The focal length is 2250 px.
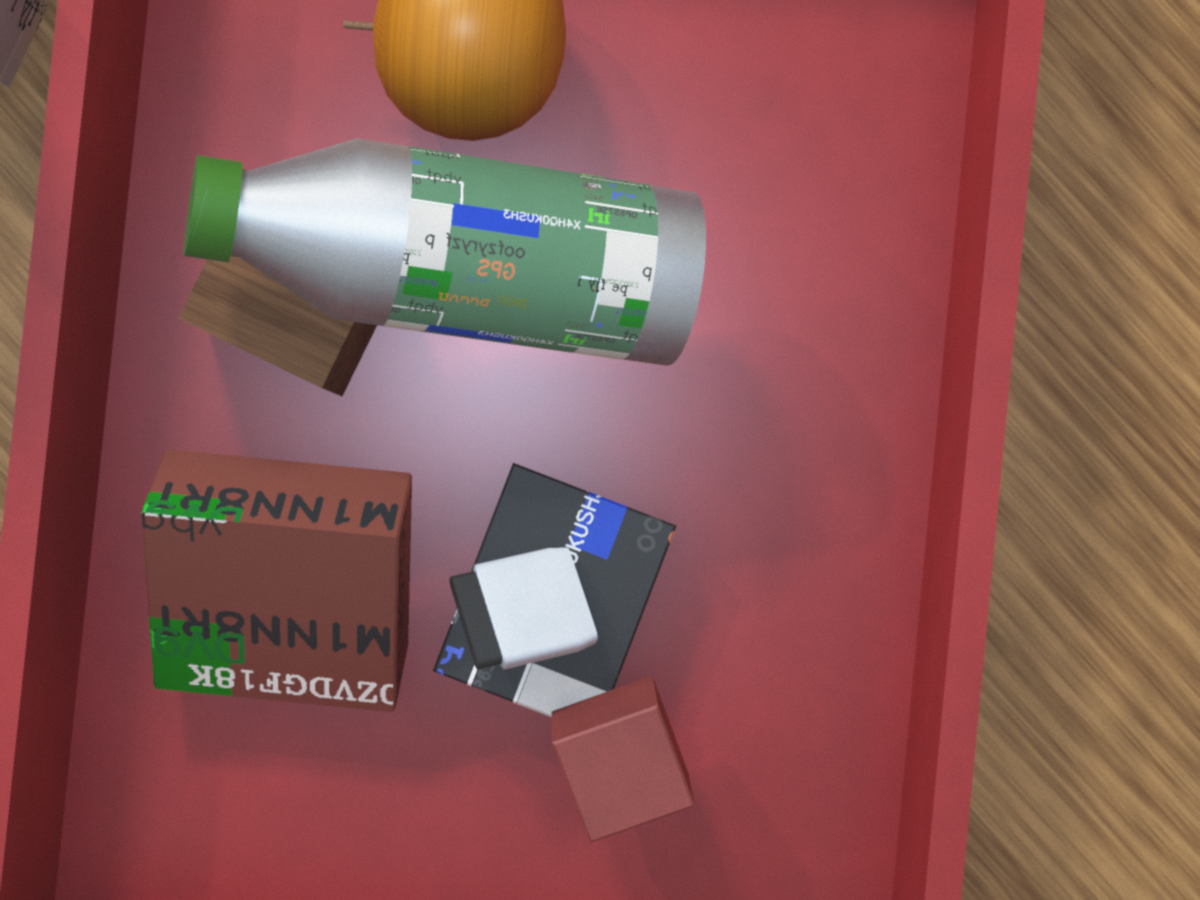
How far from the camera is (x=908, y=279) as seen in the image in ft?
2.478

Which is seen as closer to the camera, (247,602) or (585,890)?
(247,602)

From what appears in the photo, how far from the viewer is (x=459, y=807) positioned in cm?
75.2

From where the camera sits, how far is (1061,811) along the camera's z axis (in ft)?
2.471

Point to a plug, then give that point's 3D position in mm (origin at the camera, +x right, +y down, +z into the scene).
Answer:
(523, 609), at (-24, 50, 705)

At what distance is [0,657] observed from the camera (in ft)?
2.240

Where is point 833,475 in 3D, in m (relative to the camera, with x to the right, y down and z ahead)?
(0.078, 0.009, 0.754)

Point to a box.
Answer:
(278, 579)

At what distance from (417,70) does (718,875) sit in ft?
0.924

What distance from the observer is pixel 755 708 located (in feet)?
2.467

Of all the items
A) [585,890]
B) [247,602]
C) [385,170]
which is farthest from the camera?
[585,890]

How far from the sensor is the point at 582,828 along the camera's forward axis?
0.751m

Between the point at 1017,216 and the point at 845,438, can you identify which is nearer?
the point at 1017,216

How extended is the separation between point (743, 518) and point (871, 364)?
0.067 m

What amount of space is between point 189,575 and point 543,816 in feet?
0.482

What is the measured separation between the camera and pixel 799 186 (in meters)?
0.757

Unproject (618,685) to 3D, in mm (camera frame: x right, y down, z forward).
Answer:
(6, 79, 753)

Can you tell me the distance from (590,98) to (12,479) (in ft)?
0.751

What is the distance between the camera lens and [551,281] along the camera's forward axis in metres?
0.663
